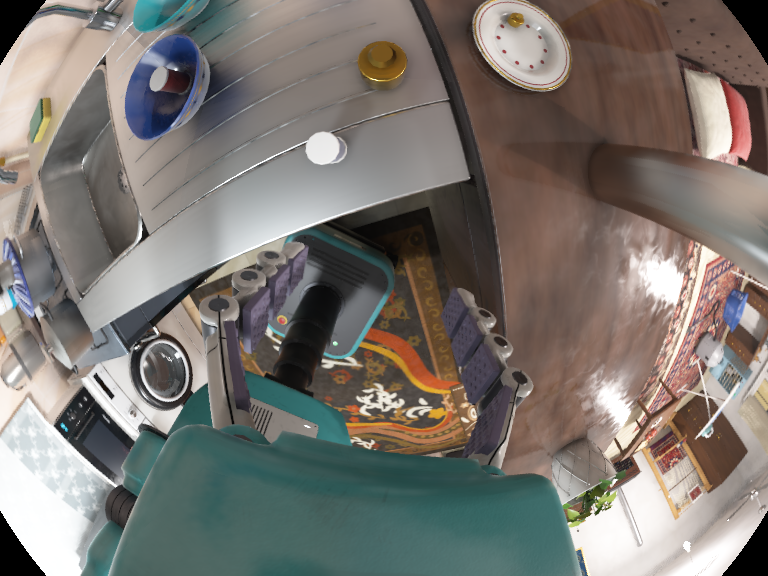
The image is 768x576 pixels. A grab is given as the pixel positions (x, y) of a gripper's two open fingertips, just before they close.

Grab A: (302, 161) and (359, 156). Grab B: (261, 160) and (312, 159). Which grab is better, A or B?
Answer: A

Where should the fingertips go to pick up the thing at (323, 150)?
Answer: [[325, 174], [335, 124]]

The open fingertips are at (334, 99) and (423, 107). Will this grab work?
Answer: No

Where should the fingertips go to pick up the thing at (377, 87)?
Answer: [[349, 72], [415, 69]]

